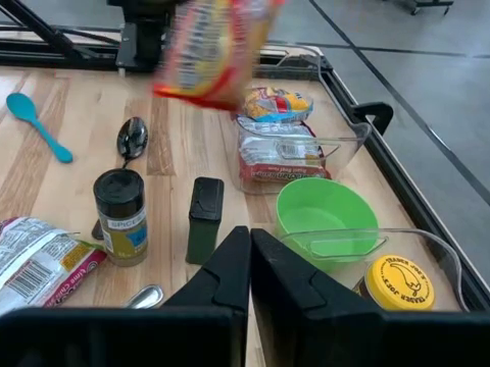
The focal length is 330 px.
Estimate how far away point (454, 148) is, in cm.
221.8
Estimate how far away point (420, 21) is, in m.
4.029
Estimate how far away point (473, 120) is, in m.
2.502
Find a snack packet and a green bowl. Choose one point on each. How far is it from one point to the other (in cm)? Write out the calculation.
Snack packet: pixel (28, 266), depth: about 29.7 cm
Green bowl: pixel (320, 205), depth: about 43.6 cm
Difference across the image: about 30.8 cm
Depth difference = 43.6 - 29.7 = 13.9 cm
Straight-line distance = sqrt(difference across the image^2 + depth difference^2) = sqrt(30.8^2 + 13.9^2) = 33.8 cm
